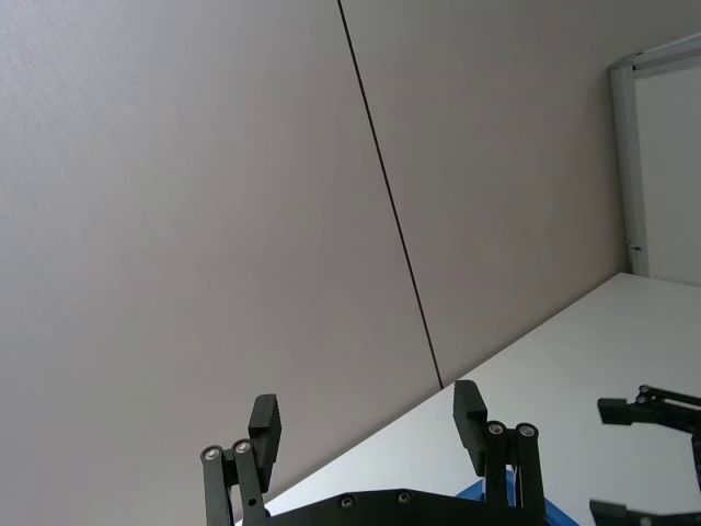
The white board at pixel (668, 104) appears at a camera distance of 609 mm.
